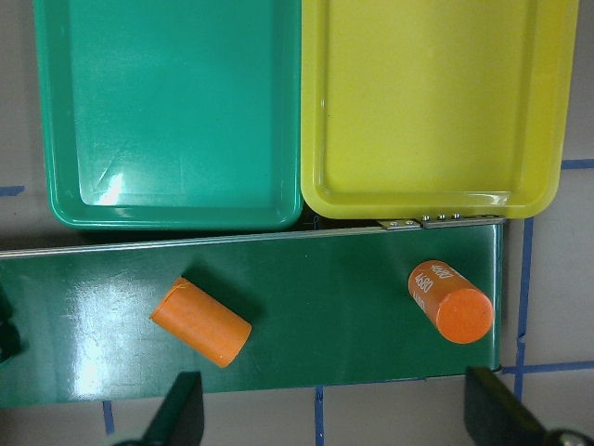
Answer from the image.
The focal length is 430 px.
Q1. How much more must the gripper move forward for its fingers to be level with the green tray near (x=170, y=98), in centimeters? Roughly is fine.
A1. 29

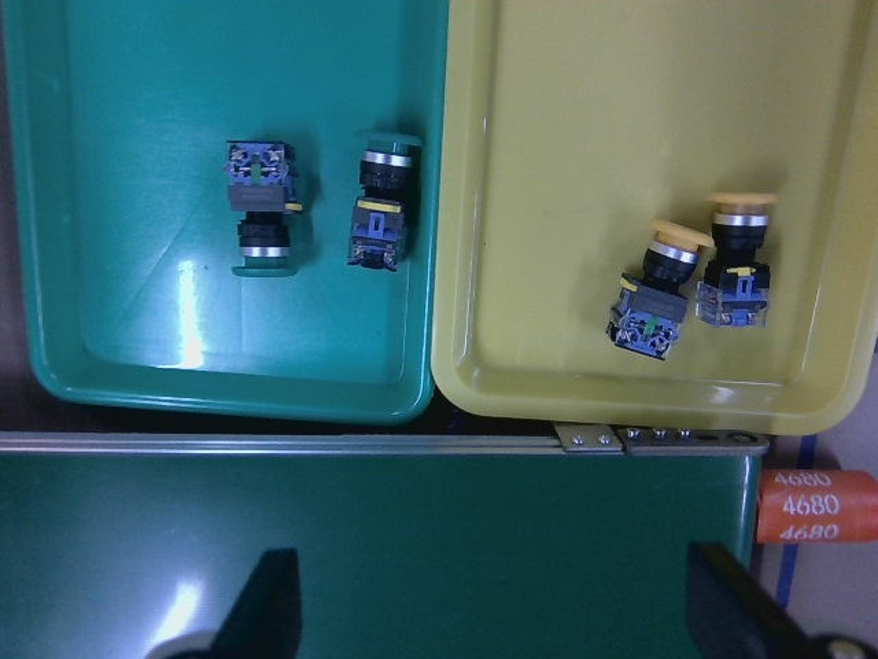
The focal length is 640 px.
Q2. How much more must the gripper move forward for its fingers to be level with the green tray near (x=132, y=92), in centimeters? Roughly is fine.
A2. 27

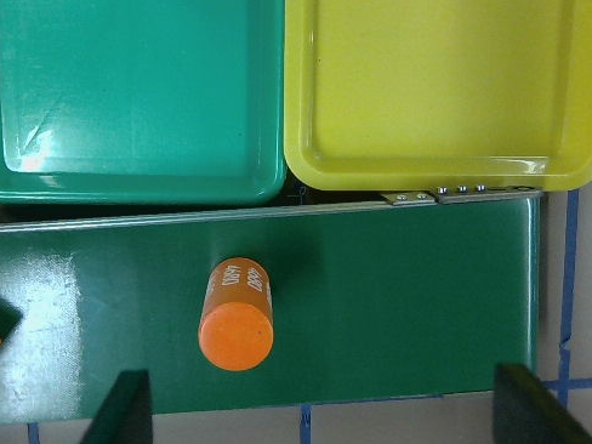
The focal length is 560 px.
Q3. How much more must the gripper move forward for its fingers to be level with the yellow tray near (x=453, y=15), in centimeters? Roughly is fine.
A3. 32

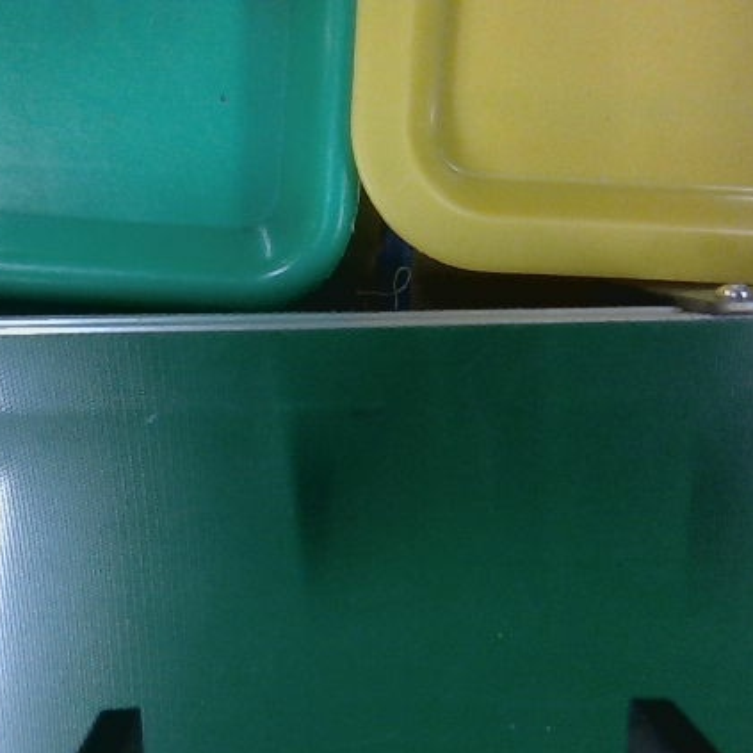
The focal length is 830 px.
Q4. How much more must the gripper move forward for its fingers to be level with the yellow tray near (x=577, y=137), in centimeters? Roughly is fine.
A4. 9

